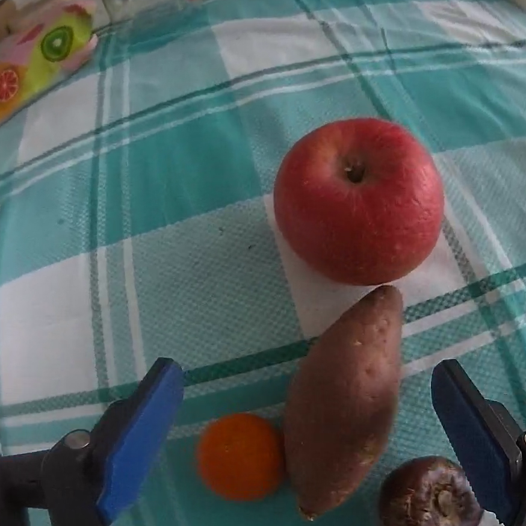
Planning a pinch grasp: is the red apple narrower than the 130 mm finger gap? Yes.
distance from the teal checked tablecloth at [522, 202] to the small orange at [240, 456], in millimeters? They're about 183 mm apart.
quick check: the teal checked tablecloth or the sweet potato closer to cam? The sweet potato is closest.
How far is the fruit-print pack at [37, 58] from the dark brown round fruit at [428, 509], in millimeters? I'd say 397 mm.
